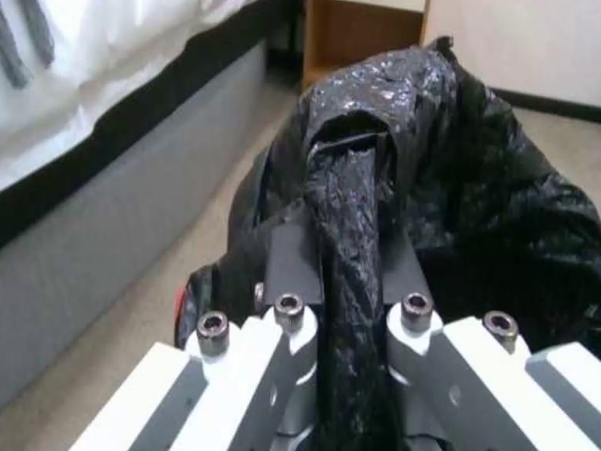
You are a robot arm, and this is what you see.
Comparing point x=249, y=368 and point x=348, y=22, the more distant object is point x=348, y=22.
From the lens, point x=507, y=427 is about 6.3 cm away.
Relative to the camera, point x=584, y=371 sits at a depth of 7.1 cm.
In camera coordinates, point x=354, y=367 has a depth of 9.2 cm.
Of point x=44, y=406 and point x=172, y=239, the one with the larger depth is point x=172, y=239.
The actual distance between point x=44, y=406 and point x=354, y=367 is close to 58.6 cm.
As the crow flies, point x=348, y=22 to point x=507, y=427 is 162.1 cm.
